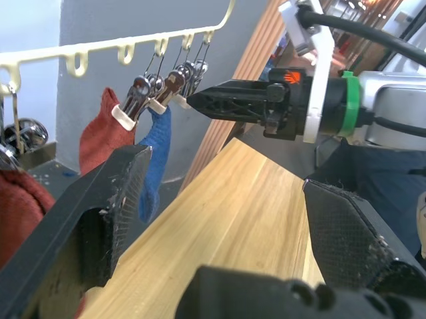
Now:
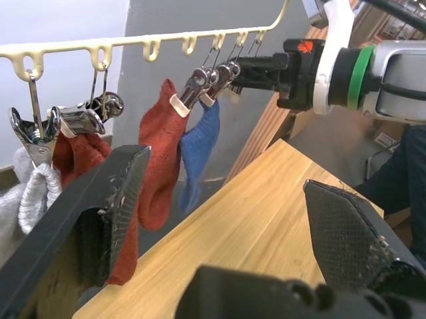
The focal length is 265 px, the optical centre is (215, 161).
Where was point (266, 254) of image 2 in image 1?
[229, 261]
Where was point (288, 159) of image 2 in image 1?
[243, 158]
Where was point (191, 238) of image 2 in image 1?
[148, 256]
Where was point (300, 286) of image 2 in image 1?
on the gripper
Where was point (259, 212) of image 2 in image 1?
[218, 217]
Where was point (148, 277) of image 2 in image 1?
[103, 308]
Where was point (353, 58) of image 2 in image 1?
moved
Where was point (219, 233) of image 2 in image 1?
[178, 245]
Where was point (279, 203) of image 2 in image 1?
[238, 204]
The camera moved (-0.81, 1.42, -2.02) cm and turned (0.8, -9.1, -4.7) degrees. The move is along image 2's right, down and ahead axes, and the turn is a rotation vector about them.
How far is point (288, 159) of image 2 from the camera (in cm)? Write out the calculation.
Same point in image 1: (243, 158)
Lens distortion: small
Without the rotation = (243, 158) rotated by (-0.8, 9.1, 4.7) degrees = (287, 166)
Shift in y = 166 - 159 = 7 px, too small to triangulate
Depth ~ 56.9 cm
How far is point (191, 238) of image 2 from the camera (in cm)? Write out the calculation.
Same point in image 1: (148, 256)
Lens distortion: small
Without the rotation = (148, 256) rotated by (-0.8, 9.1, 4.7) degrees = (184, 253)
Shift in y = 253 - 238 = 15 px
Pixels from centre = 253 - 161 = 92 px
Depth = (focal length * move down - pixels from centre * move ahead) / shift = (265 * 1.42 - 92 * (-2.02)) / 15 = (376.3 - (-185.84)) / 15 = 562.14 / 15 = 37.5 cm
